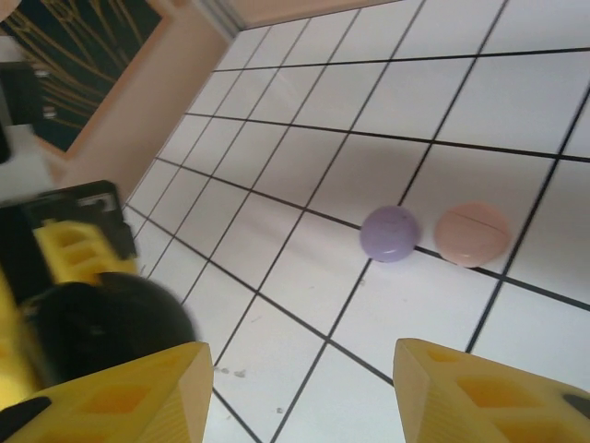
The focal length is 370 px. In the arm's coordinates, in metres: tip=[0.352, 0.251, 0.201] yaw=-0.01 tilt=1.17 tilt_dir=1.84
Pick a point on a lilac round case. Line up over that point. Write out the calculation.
Lilac round case: at (390, 231)
Where the gripper would land: (471, 431)
Offset right in the picture: about -0.018 m
Offset up in the picture: about 0.141 m
Picture right, in the arm's axes = (cos(yaw), sin(yaw)) = (cos(-0.01), sin(-0.01)) = (1.000, -0.010)
Picture up, in the arm's axes = (-sin(yaw), cos(yaw)) = (0.010, 1.000)
Move = offset right * picture right + offset up * picture up = -0.018 * (1.000, -0.010) + 0.141 * (0.010, 1.000) = (-0.017, 0.141) m
Target = tip + move = (0.352, 0.251) + (-0.017, 0.141) = (0.335, 0.392) m
Length of the move = sqrt((-0.017)^2 + 0.141^2) = 0.142 m
Lined up before moving (within 0.02 m)? 0.142 >= 0.02, so no
